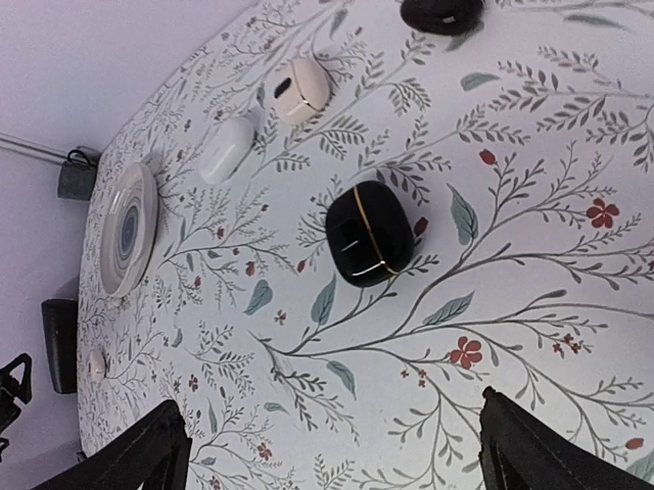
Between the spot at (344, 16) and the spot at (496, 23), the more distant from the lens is the spot at (344, 16).
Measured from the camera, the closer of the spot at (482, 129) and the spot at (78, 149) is the spot at (482, 129).
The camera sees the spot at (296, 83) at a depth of 0.226 m.
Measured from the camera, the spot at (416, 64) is 0.195 m away.
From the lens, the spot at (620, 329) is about 0.107 m away.
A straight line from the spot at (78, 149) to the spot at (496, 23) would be 0.856 m long.
